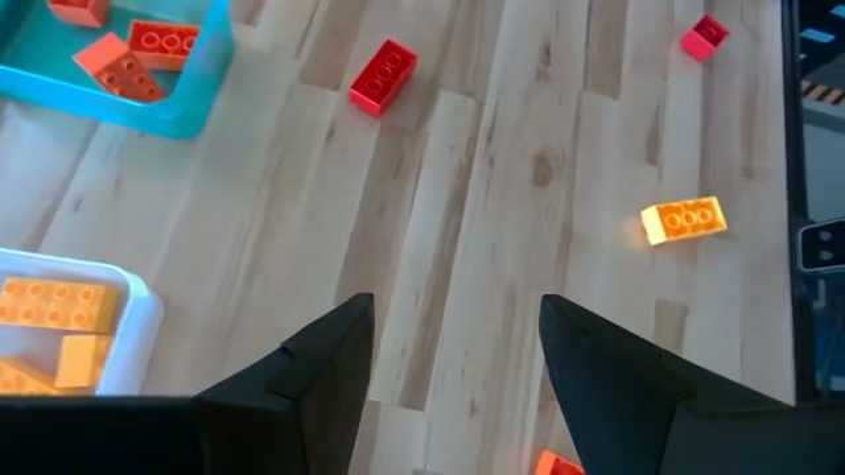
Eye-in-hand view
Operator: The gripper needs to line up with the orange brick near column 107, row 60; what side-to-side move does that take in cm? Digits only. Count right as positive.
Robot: -23.3
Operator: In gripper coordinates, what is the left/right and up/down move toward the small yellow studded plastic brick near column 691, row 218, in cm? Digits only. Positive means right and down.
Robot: 22.4, 5.3
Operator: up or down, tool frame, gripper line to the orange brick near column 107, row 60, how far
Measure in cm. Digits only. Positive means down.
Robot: -7.4
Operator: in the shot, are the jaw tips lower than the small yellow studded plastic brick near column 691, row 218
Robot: yes
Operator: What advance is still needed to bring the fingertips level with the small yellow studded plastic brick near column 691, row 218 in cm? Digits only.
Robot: 26.4
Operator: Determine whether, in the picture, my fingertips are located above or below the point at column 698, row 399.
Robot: above
